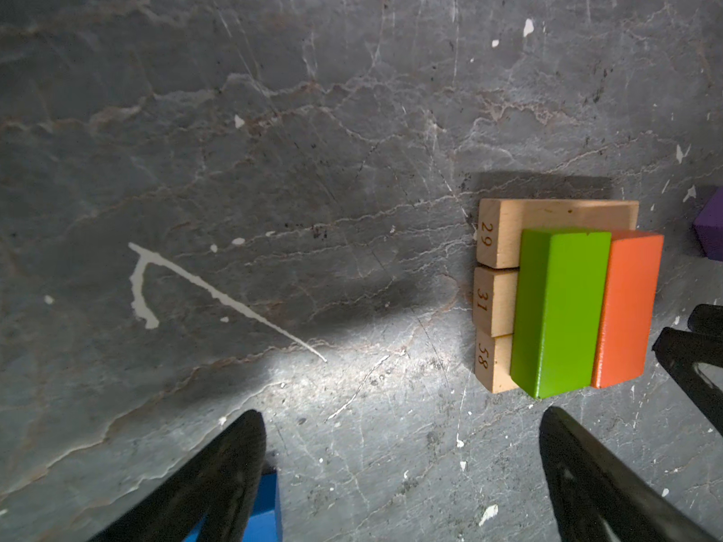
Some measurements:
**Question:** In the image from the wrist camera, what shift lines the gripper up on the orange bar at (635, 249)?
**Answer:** Right by 9.2 centimeters, then up by 3.6 centimeters

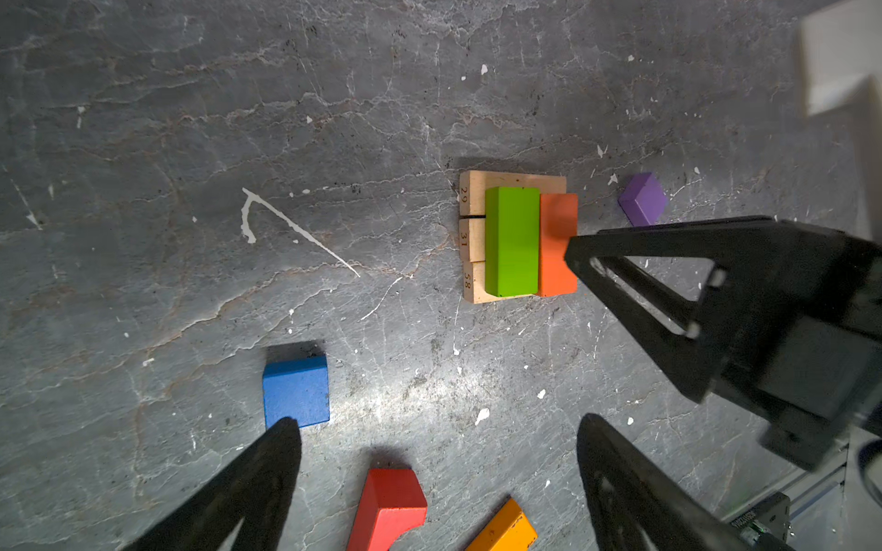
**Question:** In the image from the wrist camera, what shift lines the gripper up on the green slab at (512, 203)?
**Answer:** Right by 4.4 centimeters, then up by 3.5 centimeters

